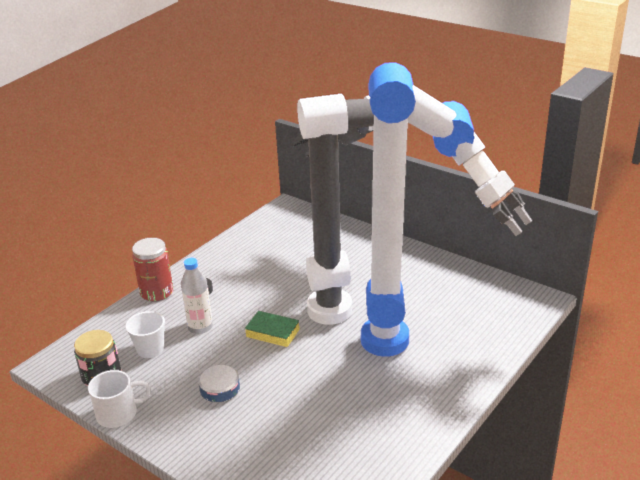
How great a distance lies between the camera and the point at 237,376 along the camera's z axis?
1.692m

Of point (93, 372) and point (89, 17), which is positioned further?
point (89, 17)

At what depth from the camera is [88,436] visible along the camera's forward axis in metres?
2.687

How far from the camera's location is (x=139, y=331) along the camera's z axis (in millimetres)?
1828

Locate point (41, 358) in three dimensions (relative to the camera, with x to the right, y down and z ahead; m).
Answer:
(-0.626, 0.267, 1.817)

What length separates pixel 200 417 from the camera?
164.3 cm

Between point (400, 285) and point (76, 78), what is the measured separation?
14.147 feet

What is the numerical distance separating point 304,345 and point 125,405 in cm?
41.9

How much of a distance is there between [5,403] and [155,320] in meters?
1.308

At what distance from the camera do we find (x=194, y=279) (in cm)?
179.7

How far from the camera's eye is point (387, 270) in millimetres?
1675

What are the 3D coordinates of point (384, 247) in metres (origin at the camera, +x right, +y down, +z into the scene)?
(0.131, 0.015, 1.645)

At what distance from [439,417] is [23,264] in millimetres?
2508

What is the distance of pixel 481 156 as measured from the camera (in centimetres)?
163.4

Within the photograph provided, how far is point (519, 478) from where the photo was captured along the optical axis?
234.6 centimetres

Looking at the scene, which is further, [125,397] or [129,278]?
[129,278]

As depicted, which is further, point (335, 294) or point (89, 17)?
point (89, 17)
